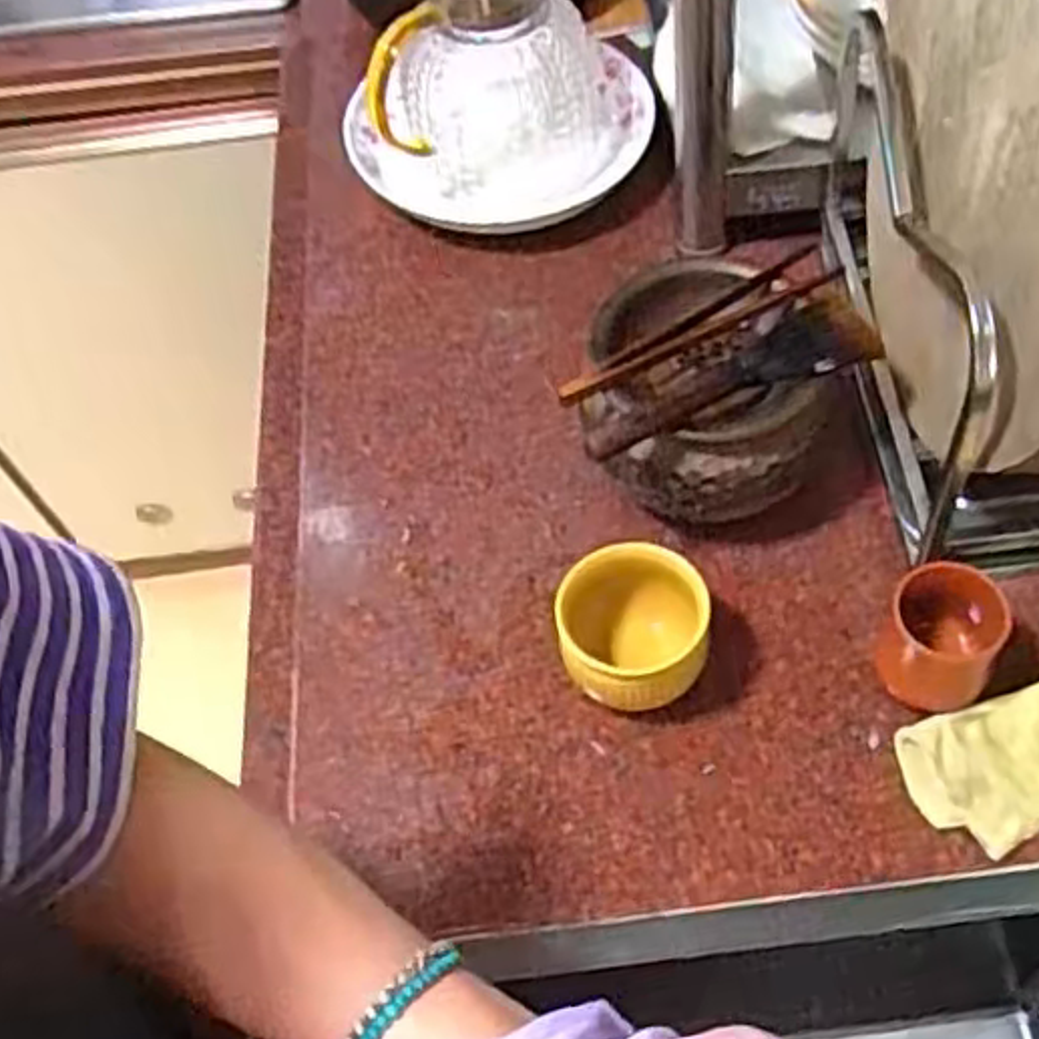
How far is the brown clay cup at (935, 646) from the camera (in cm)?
60.8
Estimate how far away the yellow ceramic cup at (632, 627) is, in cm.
62.1
